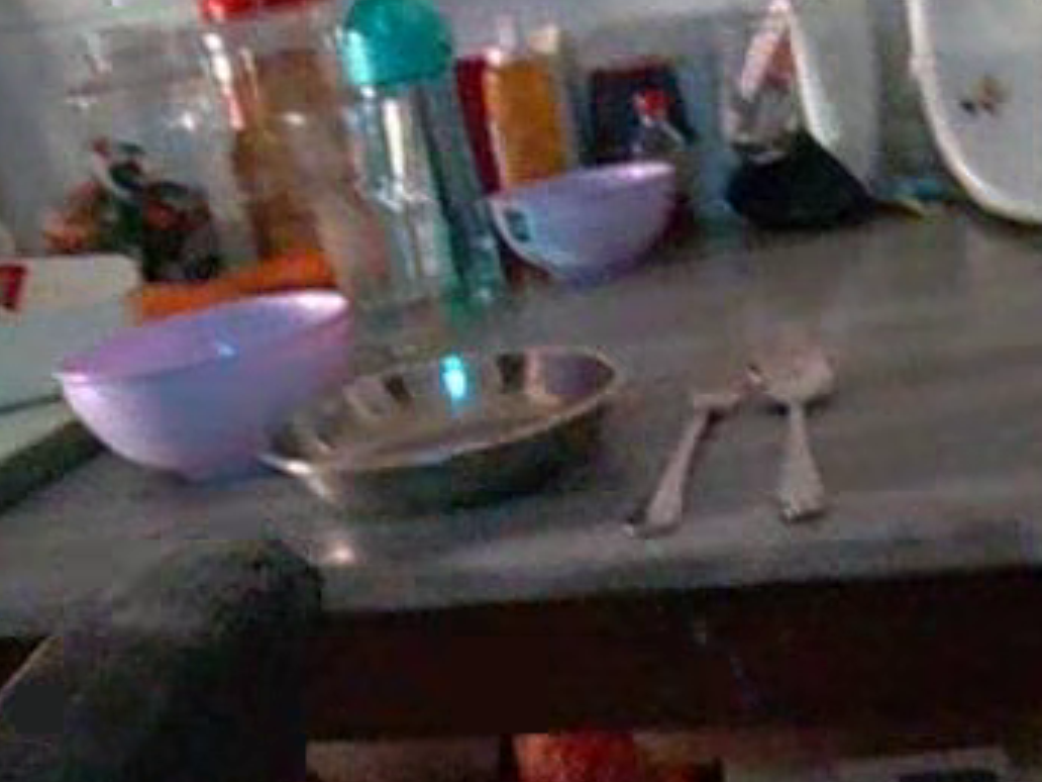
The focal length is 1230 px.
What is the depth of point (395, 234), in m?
0.77
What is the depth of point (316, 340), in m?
0.57
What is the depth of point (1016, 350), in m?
0.56
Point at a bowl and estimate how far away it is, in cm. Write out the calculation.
Pixel: (155, 389)
Endpoints: (86, 423), (348, 360)
Size in the image = √((348 − 86)² + (423 − 360)²) = 269 px
Actual size ≈ 12.0 cm
Distance = focal length × actual size / size in the image = 1230 × 12.0 / 269 = 54.9 cm
